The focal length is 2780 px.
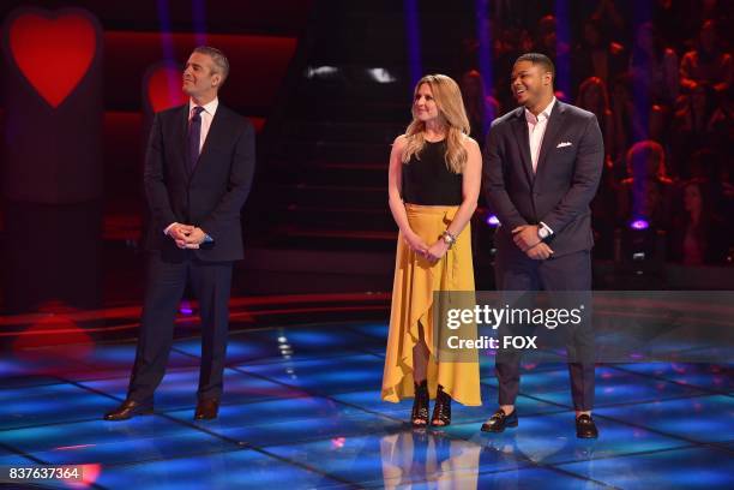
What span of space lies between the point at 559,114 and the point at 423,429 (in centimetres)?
152

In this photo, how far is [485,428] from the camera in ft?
39.8

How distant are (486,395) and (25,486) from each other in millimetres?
4023

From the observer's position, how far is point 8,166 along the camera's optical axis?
27766 mm

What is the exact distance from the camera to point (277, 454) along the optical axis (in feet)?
37.0

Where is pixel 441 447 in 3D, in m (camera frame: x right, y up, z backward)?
(0.31, -0.84, -11.62)

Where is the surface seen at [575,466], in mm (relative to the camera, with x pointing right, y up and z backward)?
(824, -876, -11031)

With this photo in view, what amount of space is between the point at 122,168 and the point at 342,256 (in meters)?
13.5

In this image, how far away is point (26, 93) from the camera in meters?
27.0

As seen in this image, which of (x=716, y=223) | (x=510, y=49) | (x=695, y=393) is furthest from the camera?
(x=510, y=49)

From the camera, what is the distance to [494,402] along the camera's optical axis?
1327cm

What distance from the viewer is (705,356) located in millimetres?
15328

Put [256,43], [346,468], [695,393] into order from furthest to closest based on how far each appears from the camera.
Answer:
[256,43]
[695,393]
[346,468]

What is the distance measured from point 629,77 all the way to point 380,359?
9.81 metres

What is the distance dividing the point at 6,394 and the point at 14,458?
7.57 feet

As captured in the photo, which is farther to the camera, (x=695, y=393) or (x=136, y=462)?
(x=695, y=393)

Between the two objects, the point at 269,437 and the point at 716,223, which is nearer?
the point at 269,437

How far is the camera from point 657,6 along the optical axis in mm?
27641

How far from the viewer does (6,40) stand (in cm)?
2708

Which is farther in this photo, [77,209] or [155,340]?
[77,209]

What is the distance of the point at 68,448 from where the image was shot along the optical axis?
37.1 feet

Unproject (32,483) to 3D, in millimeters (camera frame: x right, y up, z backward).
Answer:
(-1213, -865, -10117)

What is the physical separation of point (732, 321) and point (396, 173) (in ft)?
17.8
